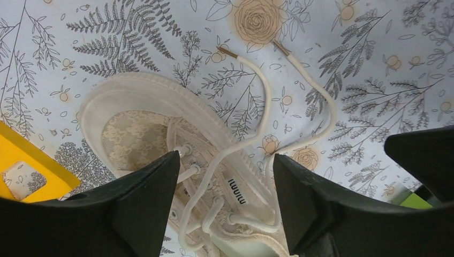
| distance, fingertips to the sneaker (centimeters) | 7.5 |
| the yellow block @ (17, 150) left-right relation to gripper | left |
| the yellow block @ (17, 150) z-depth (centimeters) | 22.8 |
